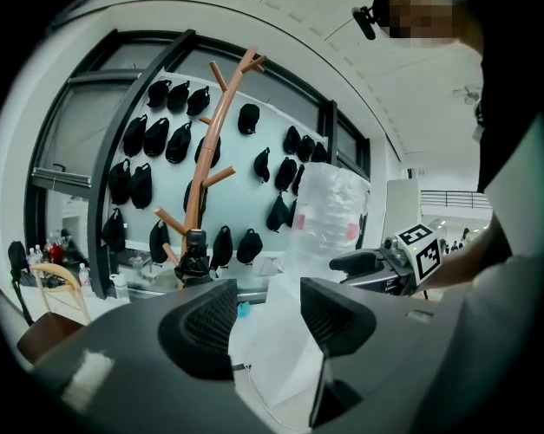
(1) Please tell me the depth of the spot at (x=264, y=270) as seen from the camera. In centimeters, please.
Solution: 111.2 cm from the camera.
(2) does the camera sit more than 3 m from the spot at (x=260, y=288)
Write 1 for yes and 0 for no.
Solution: 0
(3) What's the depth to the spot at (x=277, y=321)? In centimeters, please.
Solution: About 47.4 cm.
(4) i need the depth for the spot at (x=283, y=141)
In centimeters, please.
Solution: Roughly 101.3 cm from the viewpoint.
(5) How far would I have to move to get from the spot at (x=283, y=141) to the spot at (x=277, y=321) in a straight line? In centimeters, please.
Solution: 121.6 cm or so.
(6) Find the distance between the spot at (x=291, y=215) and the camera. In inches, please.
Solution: Around 41.0 in.
